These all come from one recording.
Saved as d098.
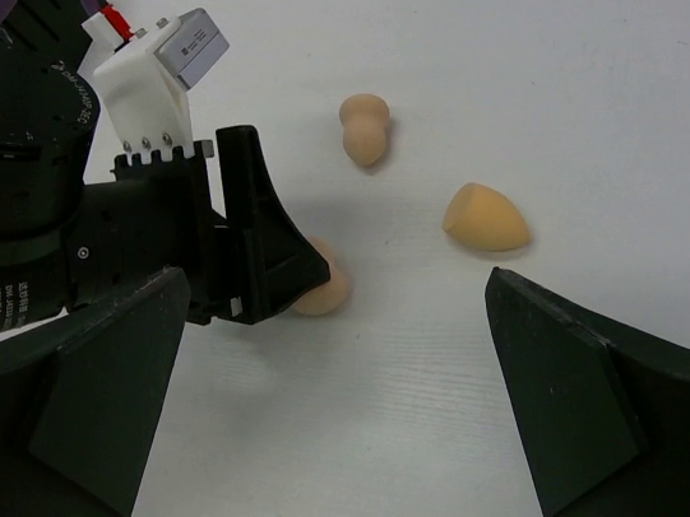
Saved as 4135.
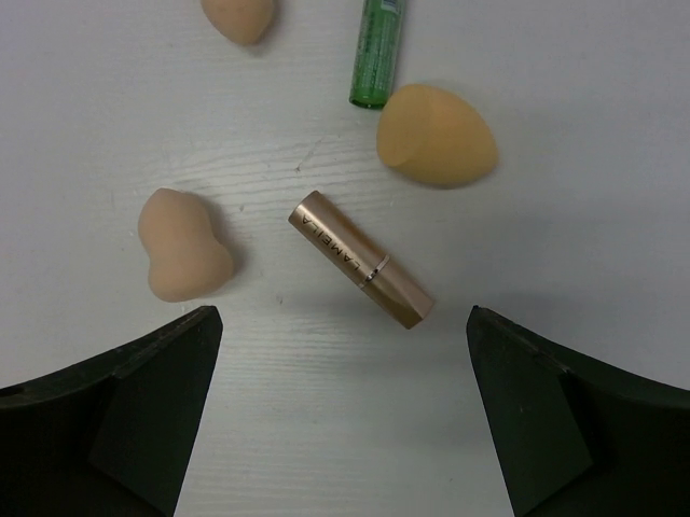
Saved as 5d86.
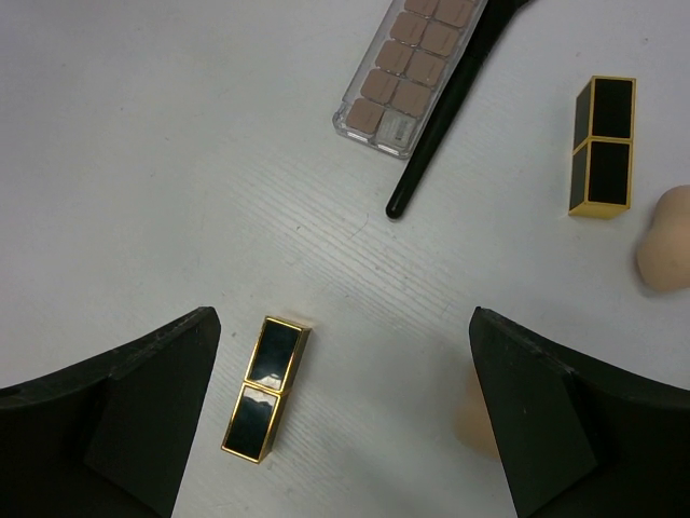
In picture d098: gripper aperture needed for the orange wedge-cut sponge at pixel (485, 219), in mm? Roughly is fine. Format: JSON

{"value_mm": 52}

